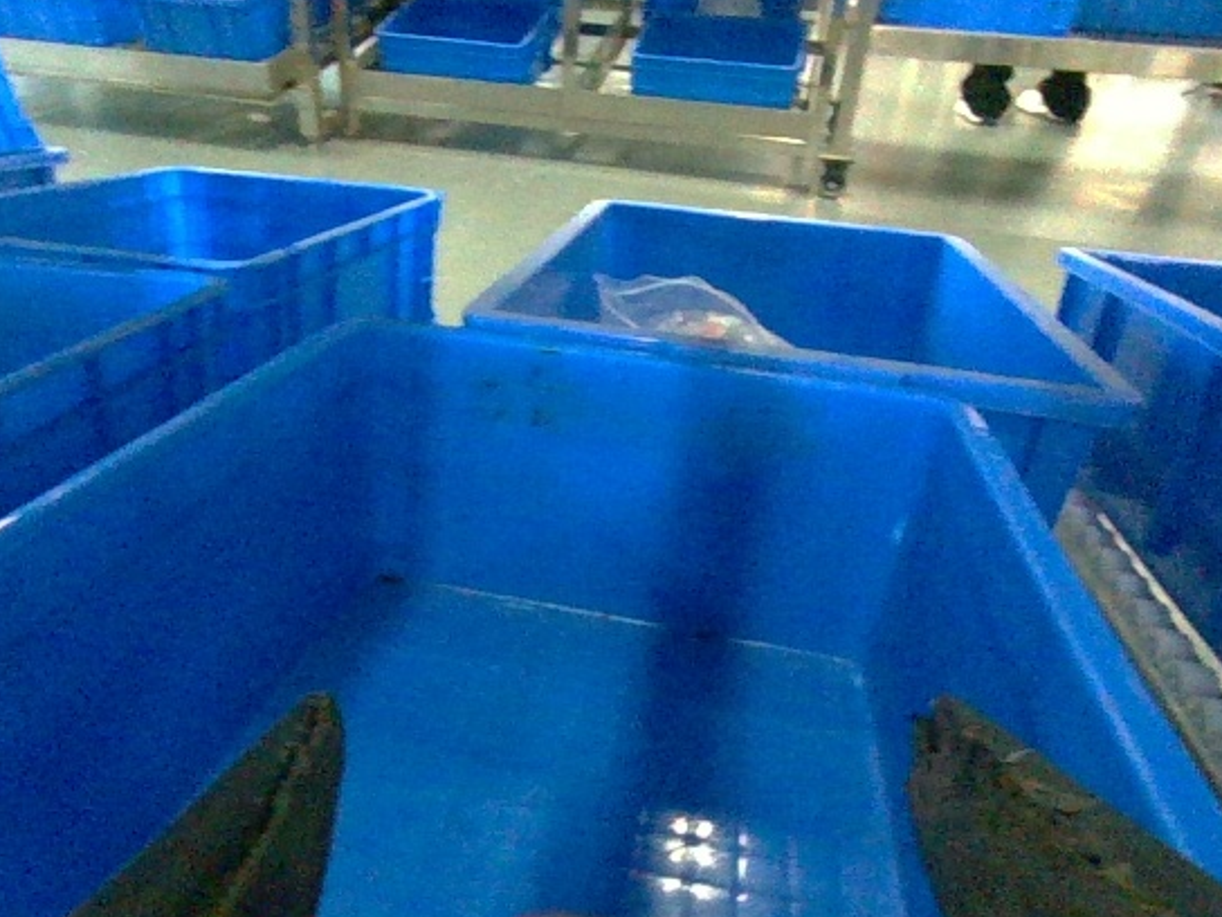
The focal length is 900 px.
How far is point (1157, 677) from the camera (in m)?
0.541
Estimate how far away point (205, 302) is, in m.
0.502
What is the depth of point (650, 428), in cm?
47.6
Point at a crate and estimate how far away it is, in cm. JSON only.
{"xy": [614, 596], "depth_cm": 52.1}
